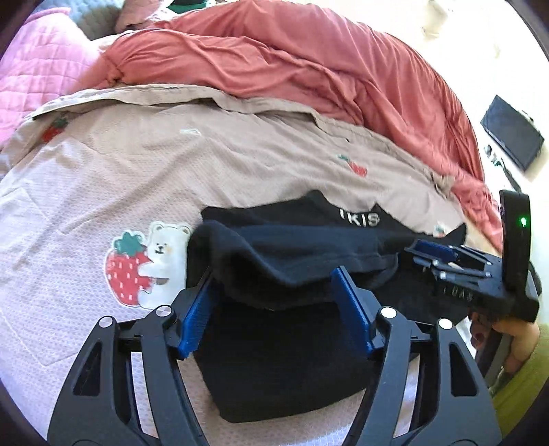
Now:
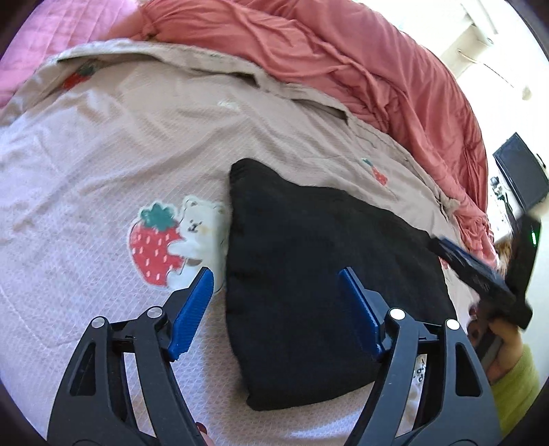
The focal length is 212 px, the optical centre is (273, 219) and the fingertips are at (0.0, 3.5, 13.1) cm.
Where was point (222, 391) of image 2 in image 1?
[196, 405]
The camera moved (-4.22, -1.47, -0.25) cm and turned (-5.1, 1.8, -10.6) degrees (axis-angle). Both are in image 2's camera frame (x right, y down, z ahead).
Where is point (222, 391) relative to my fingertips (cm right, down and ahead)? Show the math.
Match in image 1: (196, 405)
Lens distortion: too large to triangulate
Depth by eye: about 11.1 cm
Right of the camera: about -3.6 cm
Down from the camera: about 12.3 cm
From the fingertips = (right, down, depth) - fingertips = (-3.6, 12.3, 11.1) - (0.0, 3.5, 13.1) = (-3.6, 8.8, -2.0) cm
Would closing now pinch that exact spot? no
